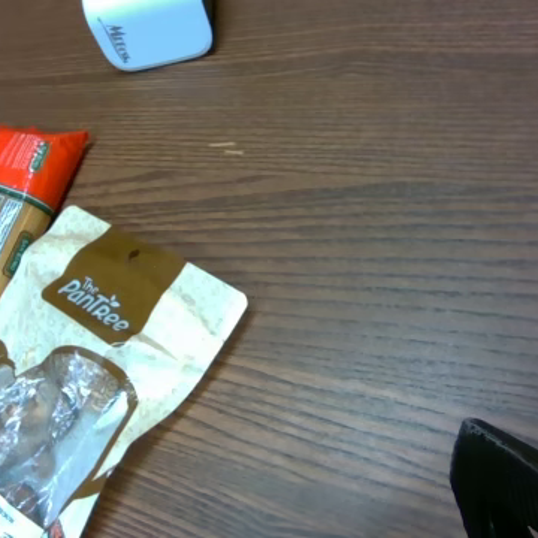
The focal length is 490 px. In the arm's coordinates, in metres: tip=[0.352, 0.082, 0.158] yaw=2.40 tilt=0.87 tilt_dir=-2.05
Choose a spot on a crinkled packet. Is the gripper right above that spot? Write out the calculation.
Crinkled packet: at (111, 322)
Going straight down, the gripper lands at: (314, 461)
Error right in the picture ≈ -0.108 m
Error up in the picture ≈ 0.075 m
Picture right, in the arm's axes = (cos(yaw), sin(yaw)) = (cos(2.40), sin(2.40)) = (-0.737, 0.675)
Picture up, in the arm's axes = (-sin(yaw), cos(yaw)) = (-0.675, -0.737)
Move = error right × picture right + error up × picture up = -0.108 × (-0.737, 0.675) + 0.075 × (-0.675, -0.737) = (0.029, -0.128) m
New position = tip + move = (0.352, 0.082) + (0.029, -0.128) = (0.381, -0.046) m
Length of the move = √(0.029² + (-0.128)²) = 0.131 m
Lined up (within 0.02 m)? 0.131 ≥ 0.02, so no
